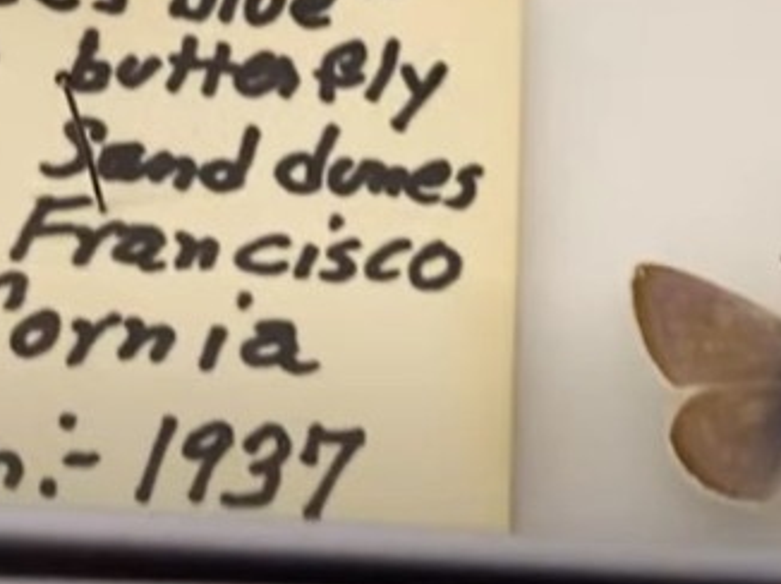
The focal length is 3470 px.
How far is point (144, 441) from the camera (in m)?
0.283
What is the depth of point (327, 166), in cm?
29.3
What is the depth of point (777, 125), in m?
0.299
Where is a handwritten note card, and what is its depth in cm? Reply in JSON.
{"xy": [65, 312], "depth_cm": 28.7}
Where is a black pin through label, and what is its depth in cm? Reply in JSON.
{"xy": [82, 140], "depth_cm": 29.2}
